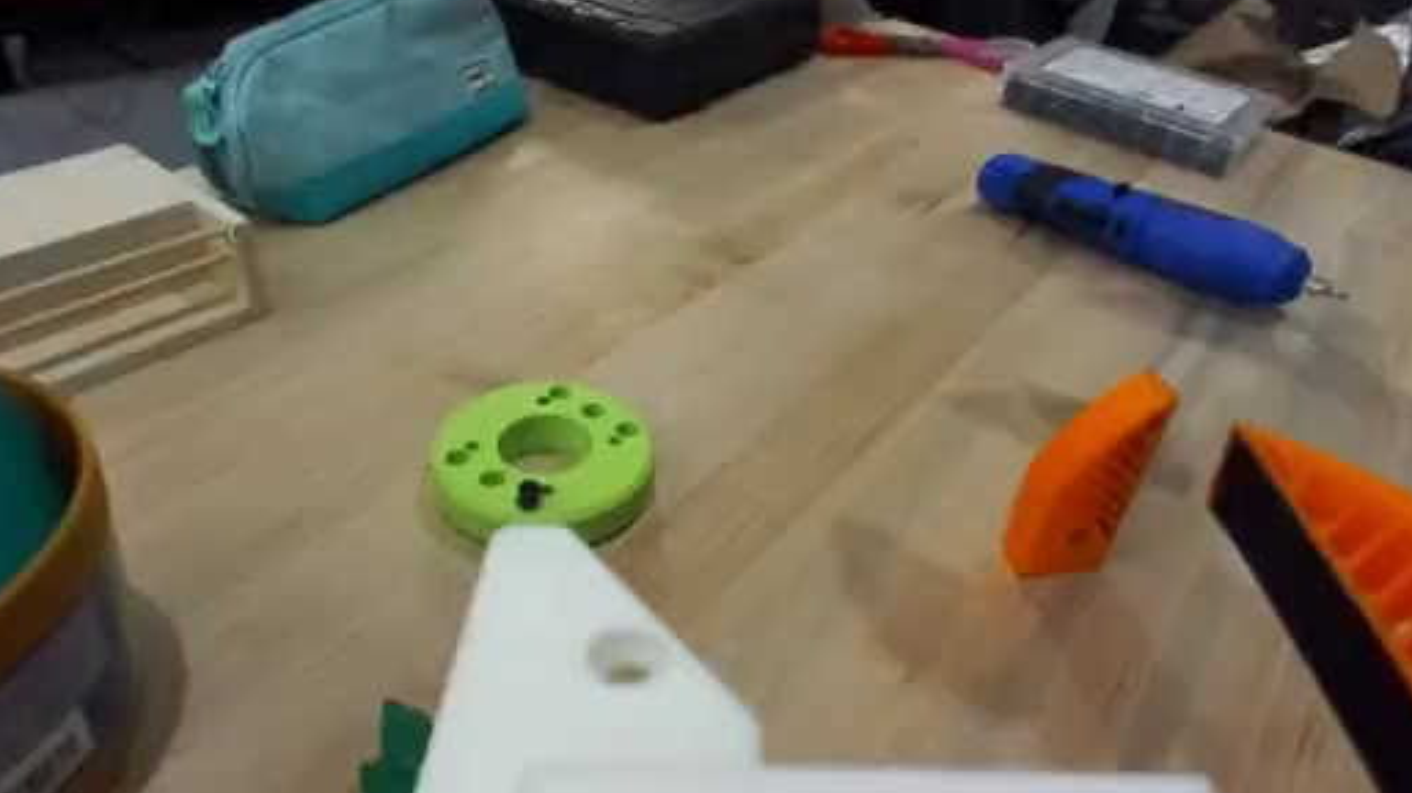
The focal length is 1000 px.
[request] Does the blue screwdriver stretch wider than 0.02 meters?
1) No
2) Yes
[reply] 2
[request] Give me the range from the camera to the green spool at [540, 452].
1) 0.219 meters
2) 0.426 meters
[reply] 2
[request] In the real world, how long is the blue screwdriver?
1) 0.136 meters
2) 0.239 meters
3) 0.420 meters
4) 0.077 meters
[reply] 2
